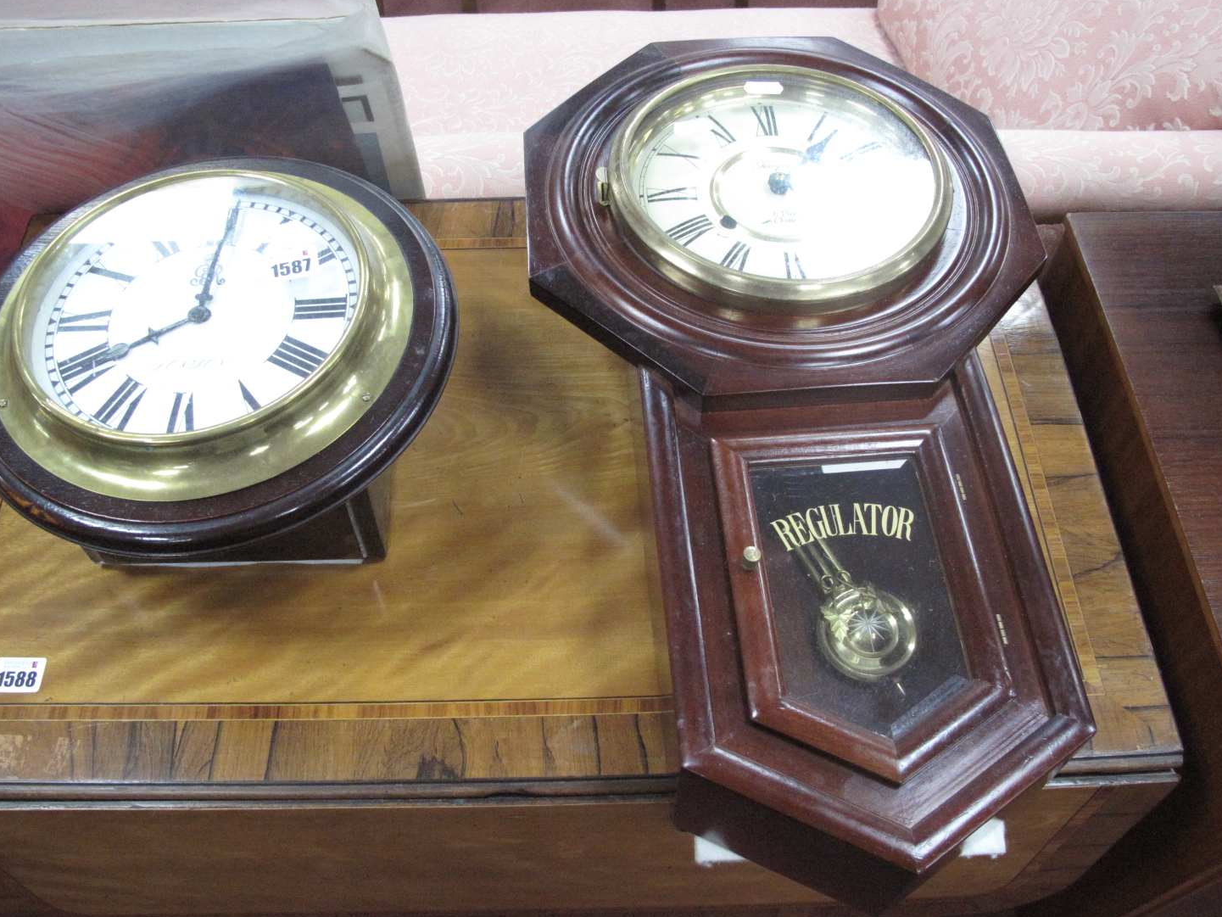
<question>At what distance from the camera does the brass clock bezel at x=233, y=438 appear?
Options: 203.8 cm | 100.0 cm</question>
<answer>100.0 cm</answer>
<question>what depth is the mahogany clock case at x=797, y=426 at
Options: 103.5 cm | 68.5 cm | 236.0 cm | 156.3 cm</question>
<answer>103.5 cm</answer>
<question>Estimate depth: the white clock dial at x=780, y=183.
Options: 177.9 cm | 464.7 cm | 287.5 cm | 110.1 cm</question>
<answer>110.1 cm</answer>
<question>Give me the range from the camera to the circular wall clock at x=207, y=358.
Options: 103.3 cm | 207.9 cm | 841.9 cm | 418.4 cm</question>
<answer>103.3 cm</answer>
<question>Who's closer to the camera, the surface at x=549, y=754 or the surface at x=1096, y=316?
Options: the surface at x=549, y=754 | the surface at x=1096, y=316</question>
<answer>the surface at x=549, y=754</answer>
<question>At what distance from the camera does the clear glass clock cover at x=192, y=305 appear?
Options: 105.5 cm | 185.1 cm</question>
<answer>105.5 cm</answer>
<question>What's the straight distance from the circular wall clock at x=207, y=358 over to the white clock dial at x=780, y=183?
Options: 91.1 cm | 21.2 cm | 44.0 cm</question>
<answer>44.0 cm</answer>
